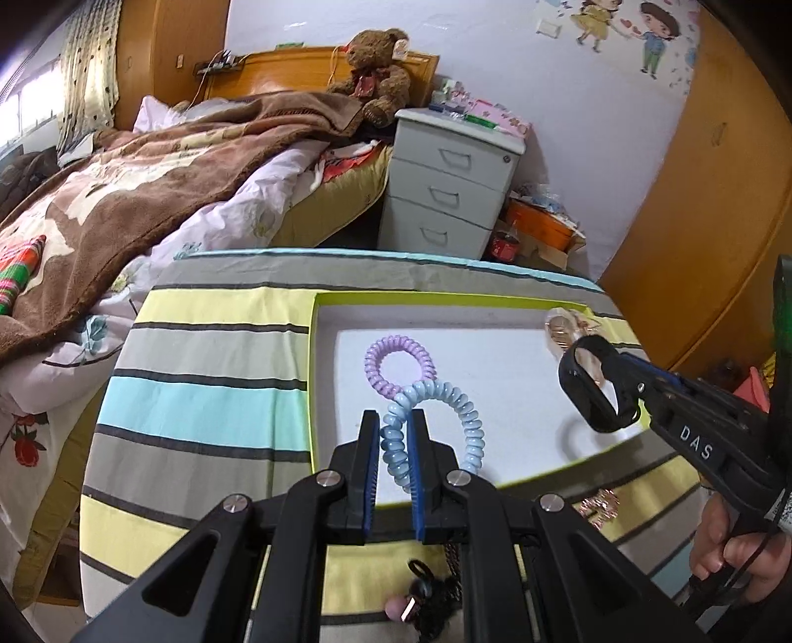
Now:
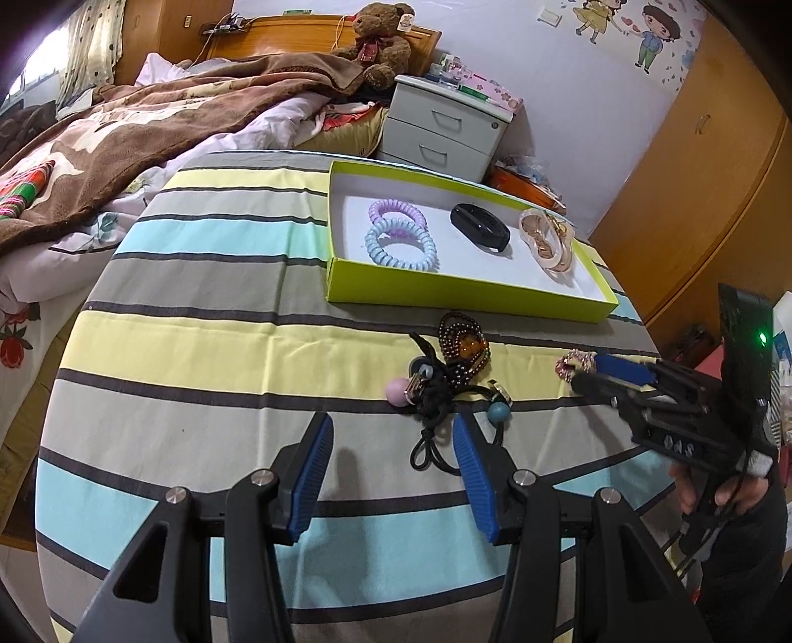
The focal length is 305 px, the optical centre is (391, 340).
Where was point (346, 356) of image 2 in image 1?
[346, 575]
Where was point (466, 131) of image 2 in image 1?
[476, 168]
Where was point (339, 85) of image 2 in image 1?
[337, 126]
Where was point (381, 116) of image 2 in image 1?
[386, 157]
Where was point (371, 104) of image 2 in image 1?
[374, 143]
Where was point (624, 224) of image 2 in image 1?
[646, 250]
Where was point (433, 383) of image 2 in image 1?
[432, 604]
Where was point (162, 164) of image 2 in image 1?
[147, 252]
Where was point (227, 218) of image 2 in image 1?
[204, 383]
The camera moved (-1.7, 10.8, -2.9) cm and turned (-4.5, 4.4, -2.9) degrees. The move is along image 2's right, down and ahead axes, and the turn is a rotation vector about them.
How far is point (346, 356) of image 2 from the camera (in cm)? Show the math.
In image 1: (346, 575)
Lens distortion: too large to triangulate
Depth ≈ 16.7 cm
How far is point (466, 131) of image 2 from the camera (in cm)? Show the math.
In image 1: (476, 168)
Lens distortion: too large to triangulate
Depth ≈ 79.5 cm
